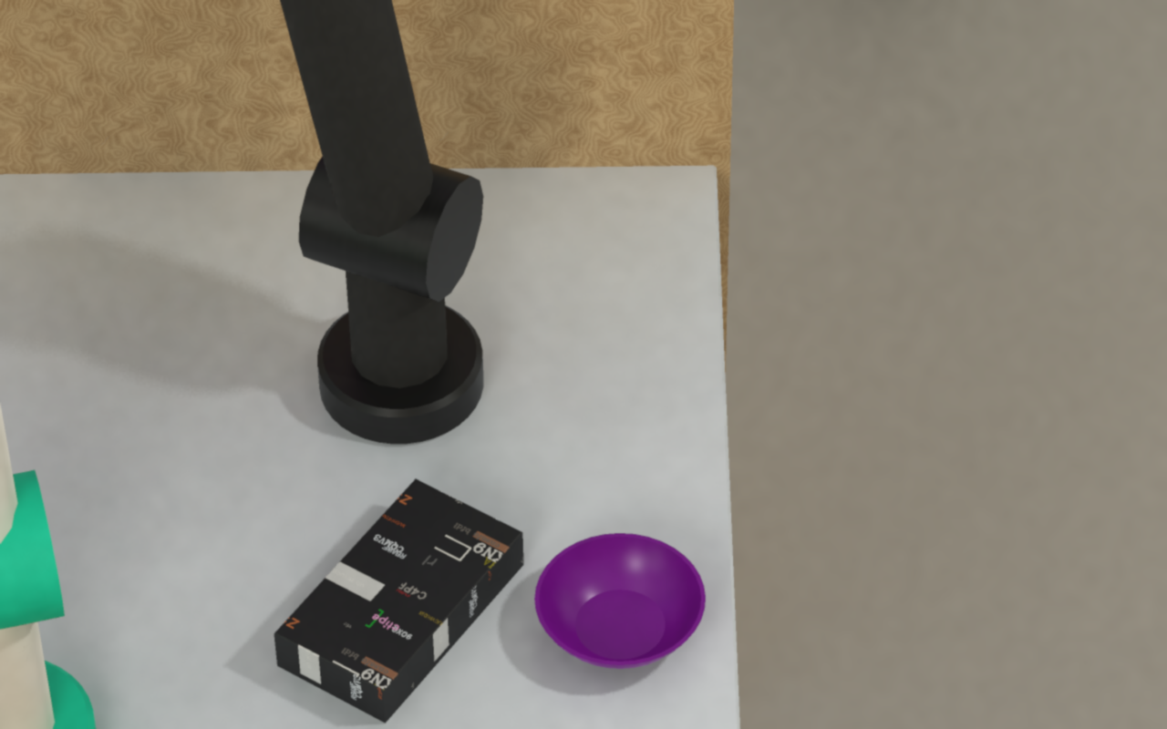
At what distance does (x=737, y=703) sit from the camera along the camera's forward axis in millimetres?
2651

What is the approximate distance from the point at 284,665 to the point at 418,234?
11.47 inches

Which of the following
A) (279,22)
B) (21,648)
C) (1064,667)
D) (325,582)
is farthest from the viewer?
(1064,667)

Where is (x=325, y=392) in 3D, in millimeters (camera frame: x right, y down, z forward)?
(-175, 19, 2805)

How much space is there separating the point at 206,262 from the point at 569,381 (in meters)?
0.282

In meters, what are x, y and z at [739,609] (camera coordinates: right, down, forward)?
(0.135, 0.211, 3.557)

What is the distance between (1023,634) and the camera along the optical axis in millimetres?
3534

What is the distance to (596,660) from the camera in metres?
2.636

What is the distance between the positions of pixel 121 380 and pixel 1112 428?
1.160 m

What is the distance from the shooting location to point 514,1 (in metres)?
2.866

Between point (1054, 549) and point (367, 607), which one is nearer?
point (367, 607)

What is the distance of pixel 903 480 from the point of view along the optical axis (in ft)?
11.990

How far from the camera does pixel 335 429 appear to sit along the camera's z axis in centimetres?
281.4

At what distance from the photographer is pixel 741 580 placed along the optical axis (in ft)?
11.739

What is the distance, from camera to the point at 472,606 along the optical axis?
2684 millimetres

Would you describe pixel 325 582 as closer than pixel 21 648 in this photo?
No

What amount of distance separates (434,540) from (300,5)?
40.9 cm
